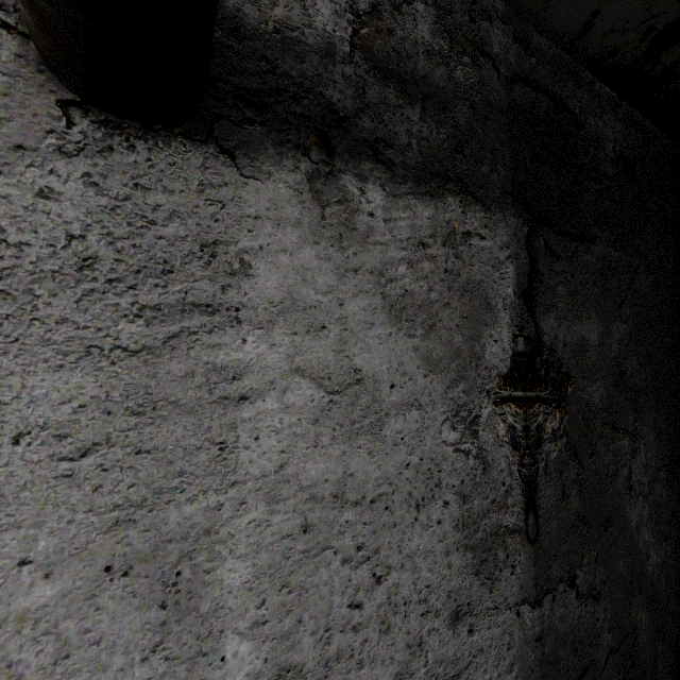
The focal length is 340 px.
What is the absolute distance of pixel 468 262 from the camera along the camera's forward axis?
6.91 ft

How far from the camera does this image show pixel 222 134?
4.85 ft

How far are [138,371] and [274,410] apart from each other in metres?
0.53

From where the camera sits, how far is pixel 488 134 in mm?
2367

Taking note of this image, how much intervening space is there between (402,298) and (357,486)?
97 centimetres

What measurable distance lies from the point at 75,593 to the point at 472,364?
198 cm

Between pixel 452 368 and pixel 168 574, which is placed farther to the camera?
pixel 452 368

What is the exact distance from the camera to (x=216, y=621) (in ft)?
4.06

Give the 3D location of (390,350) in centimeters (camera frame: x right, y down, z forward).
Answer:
(26, 5, 175)

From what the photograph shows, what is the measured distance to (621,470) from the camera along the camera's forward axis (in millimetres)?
2625

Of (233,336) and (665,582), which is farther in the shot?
(665,582)

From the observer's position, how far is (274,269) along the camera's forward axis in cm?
151

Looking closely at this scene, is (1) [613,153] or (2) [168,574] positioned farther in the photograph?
(1) [613,153]

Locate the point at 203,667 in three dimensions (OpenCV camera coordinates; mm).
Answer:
(-483, 1159, 1202)

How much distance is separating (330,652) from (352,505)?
58 centimetres

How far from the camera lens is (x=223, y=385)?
1352mm

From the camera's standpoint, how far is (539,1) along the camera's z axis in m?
2.66

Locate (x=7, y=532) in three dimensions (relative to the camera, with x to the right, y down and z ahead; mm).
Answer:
(-992, 576, 1016)

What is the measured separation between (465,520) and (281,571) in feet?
3.40

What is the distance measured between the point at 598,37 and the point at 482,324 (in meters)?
2.95

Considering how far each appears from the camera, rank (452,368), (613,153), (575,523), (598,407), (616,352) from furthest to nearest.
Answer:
1. (613,153)
2. (616,352)
3. (598,407)
4. (575,523)
5. (452,368)

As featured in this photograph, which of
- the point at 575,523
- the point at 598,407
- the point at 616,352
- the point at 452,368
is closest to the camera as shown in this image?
the point at 452,368

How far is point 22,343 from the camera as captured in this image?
108cm
